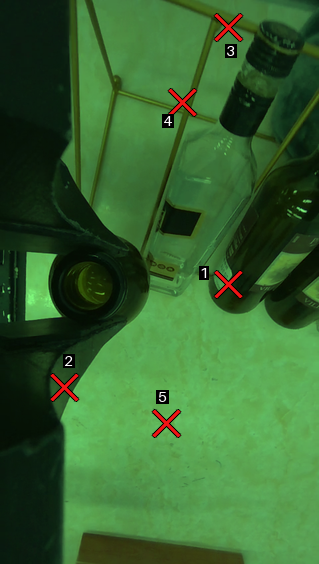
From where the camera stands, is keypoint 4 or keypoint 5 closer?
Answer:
keypoint 4
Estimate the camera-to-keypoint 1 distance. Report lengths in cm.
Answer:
33.6
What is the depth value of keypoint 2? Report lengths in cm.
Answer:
7.1
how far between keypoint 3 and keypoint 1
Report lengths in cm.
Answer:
29.9
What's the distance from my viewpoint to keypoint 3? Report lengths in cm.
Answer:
33.0
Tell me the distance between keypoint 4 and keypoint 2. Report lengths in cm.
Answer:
38.2
